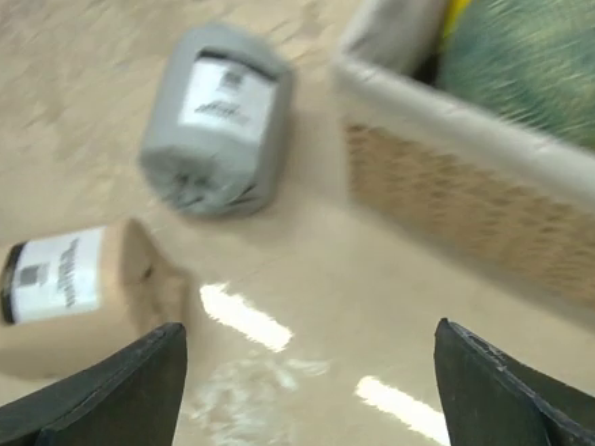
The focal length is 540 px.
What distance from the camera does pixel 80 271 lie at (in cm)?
35.0

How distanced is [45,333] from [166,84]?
7.92 inches

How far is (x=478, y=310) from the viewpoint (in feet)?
1.344

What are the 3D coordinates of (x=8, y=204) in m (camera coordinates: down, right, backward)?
(-0.017, -0.270, -0.509)

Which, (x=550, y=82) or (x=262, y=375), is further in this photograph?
(x=262, y=375)

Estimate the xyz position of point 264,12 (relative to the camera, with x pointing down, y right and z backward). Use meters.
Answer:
(-0.210, -0.033, -0.557)

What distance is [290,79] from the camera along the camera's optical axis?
44.7 cm

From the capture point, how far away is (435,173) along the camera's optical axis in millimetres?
346

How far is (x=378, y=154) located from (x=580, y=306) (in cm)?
19.9

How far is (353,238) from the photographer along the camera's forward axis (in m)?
0.448

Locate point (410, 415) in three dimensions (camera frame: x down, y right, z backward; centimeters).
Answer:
(14.3, 8.5, -38.6)

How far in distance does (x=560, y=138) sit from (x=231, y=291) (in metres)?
0.275

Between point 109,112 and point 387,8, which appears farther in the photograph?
point 109,112

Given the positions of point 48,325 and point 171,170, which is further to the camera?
point 171,170

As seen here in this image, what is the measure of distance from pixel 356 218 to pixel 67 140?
0.291m

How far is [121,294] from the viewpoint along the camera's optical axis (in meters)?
0.345

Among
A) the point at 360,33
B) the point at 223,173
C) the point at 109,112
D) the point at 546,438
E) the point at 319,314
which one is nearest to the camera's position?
the point at 546,438

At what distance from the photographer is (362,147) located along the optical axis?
0.373 meters

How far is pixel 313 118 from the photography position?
0.500 m

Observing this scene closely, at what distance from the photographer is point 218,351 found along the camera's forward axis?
1.397ft

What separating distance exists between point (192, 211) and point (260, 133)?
0.094m

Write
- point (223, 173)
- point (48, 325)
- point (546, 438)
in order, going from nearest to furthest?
point (546, 438) < point (48, 325) < point (223, 173)

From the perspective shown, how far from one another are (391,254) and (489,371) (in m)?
0.338
